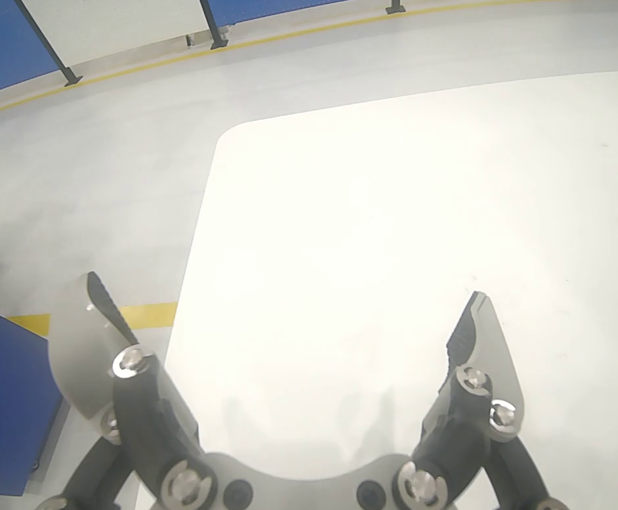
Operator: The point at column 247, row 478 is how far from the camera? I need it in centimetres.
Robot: Close to 5.8 cm.
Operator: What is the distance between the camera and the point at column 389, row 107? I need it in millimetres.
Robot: 501 mm.
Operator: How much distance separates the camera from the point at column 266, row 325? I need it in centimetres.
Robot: Its depth is about 30.5 cm.
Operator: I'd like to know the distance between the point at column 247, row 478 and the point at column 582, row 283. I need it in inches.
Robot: My estimate is 13.5 in.
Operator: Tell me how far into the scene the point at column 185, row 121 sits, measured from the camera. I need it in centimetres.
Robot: The camera is 212.4 cm from the point at column 185, row 121.
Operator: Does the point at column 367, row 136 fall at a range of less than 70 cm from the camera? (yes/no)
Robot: Yes
